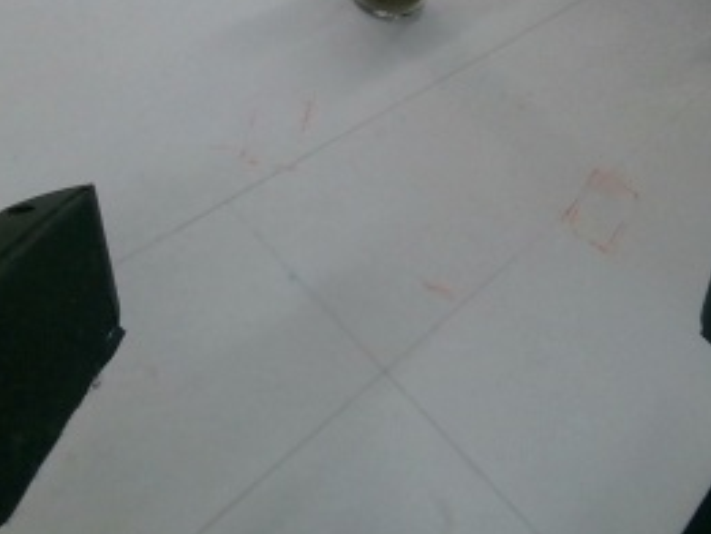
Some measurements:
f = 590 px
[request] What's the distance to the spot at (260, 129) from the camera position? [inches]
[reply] 10.2 in
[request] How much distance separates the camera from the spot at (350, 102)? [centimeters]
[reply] 27.7 cm
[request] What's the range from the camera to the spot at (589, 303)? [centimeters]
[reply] 24.1 cm
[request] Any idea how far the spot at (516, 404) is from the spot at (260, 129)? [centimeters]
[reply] 15.5 cm
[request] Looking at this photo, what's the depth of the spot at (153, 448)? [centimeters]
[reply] 18.4 cm
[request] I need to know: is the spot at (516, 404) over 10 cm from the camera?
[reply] yes
